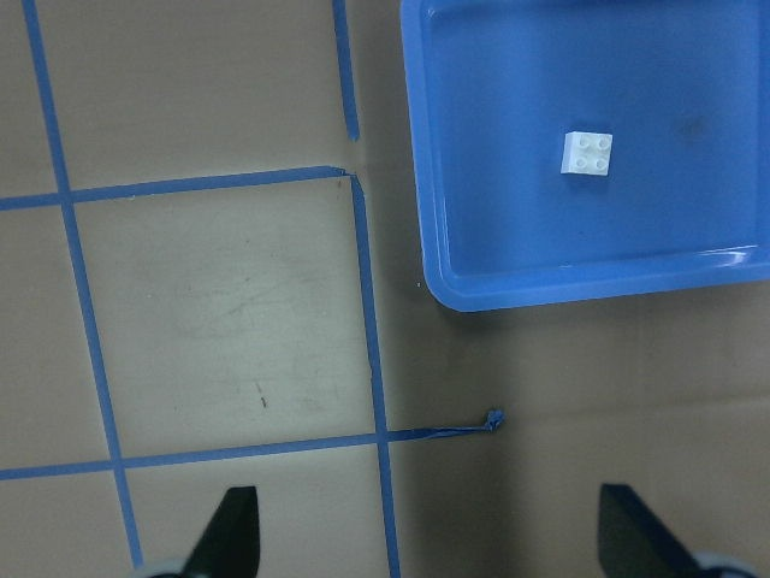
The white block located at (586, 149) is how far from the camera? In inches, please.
17.7 inches
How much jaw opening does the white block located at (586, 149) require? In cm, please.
3.6 centimetres
